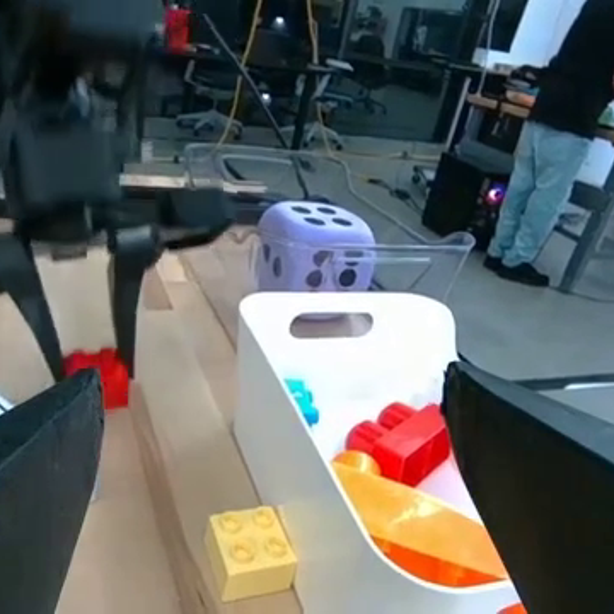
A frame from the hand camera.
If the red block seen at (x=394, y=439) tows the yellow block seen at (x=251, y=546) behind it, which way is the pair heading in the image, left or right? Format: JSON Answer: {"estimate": "right"}
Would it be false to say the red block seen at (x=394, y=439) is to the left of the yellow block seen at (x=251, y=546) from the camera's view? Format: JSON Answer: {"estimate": "yes"}
